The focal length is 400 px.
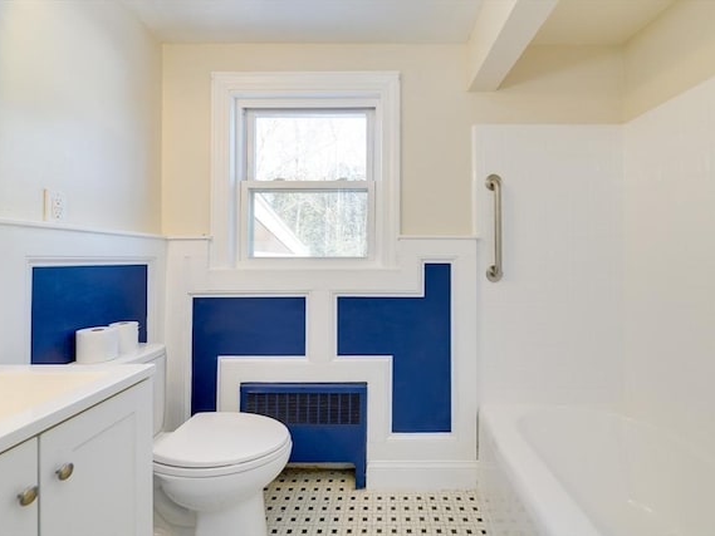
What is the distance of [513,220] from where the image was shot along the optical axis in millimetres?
1875

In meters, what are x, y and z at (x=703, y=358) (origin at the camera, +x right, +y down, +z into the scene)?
(1.26, 0.33, 1.46)

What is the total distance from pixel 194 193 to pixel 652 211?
2054 mm

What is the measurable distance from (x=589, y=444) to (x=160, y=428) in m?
1.83

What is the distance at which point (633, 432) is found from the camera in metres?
1.73

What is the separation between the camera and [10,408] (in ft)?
2.96

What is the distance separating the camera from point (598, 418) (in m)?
1.81

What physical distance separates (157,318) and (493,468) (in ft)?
5.22

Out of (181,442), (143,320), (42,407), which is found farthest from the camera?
(143,320)

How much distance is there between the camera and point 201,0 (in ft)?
5.25

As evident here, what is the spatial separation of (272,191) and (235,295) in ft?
1.80

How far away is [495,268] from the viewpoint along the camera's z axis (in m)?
1.86

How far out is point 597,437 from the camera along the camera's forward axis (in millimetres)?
1772

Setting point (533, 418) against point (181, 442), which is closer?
point (181, 442)

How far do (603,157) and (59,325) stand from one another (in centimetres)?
229

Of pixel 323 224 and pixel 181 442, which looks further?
pixel 323 224

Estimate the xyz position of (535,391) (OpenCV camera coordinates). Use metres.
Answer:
(0.84, 0.58, 1.88)

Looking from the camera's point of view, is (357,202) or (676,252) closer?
(676,252)

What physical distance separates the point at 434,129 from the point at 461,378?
1180 millimetres

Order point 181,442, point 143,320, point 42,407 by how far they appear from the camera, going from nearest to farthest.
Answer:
1. point 42,407
2. point 181,442
3. point 143,320

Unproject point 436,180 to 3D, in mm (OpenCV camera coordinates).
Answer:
(374, -417, 1889)

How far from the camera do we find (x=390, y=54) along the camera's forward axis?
1888mm

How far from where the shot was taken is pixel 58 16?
1.26 metres
